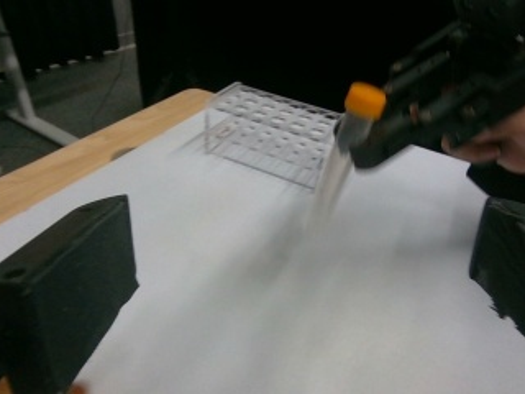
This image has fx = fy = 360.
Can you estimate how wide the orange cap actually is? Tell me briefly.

The orange cap measures 0.8 inches across.

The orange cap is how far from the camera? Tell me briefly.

The camera is separated from the orange cap by 7.8 inches.

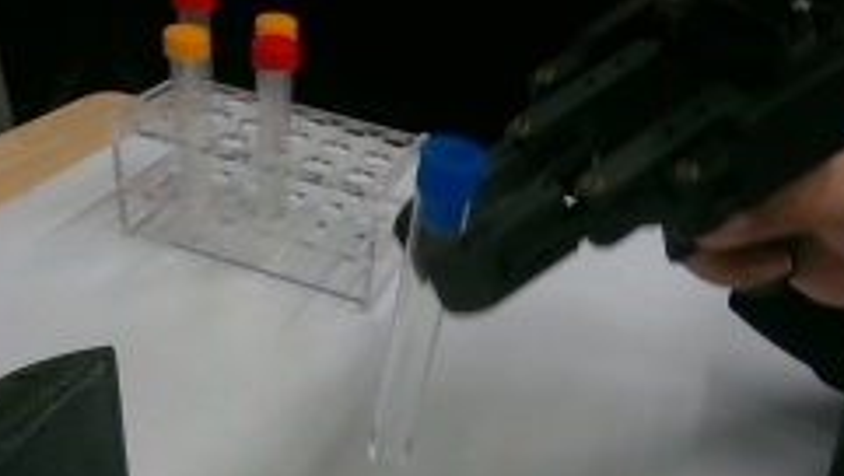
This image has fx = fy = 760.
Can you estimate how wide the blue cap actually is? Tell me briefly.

The blue cap measures 0.6 inches across.

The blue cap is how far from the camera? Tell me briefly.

The camera is separated from the blue cap by 7.4 inches.

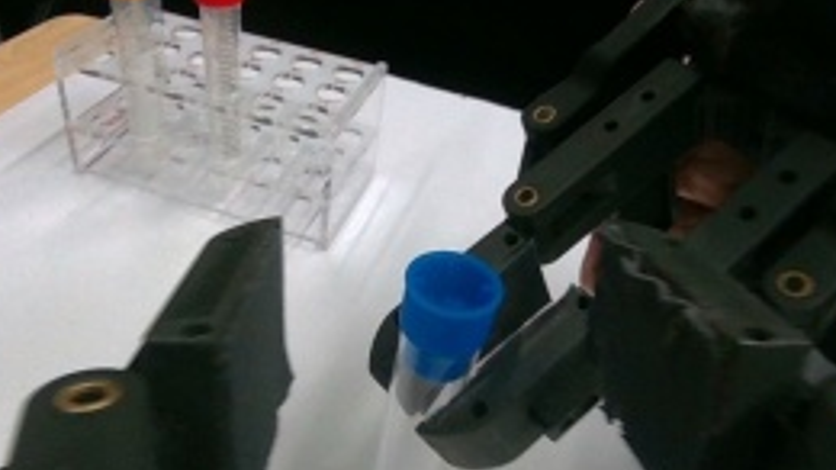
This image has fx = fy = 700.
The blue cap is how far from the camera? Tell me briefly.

The camera is separated from the blue cap by 4.8 inches.

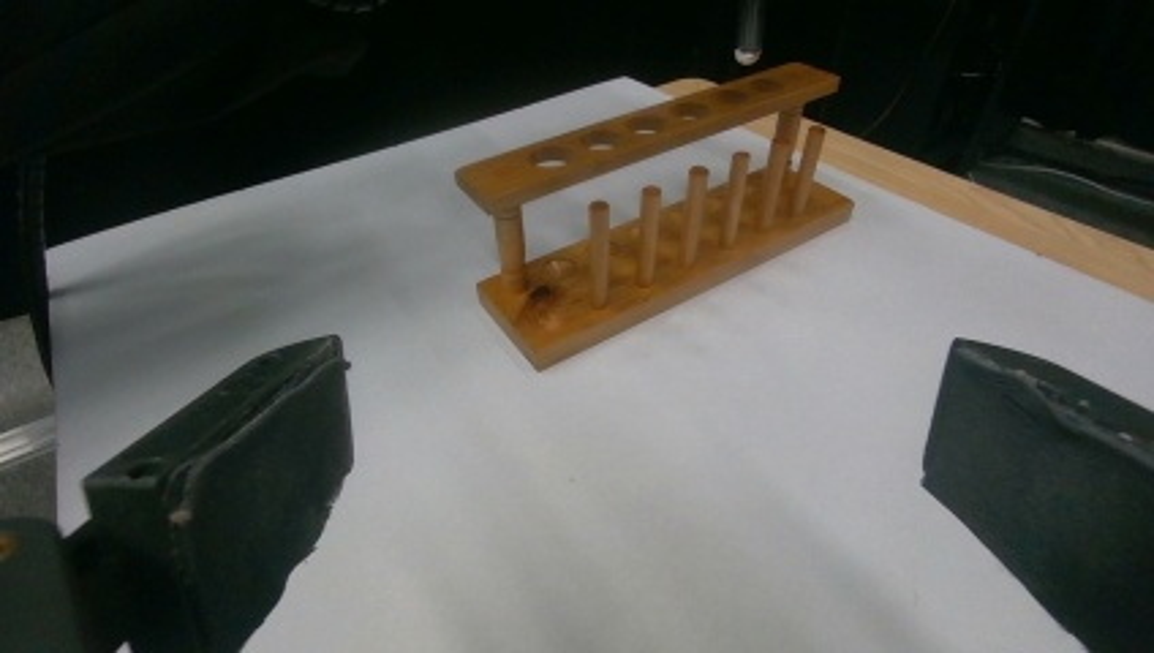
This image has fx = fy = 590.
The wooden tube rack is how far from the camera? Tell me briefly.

The camera is separated from the wooden tube rack by 12.5 inches.

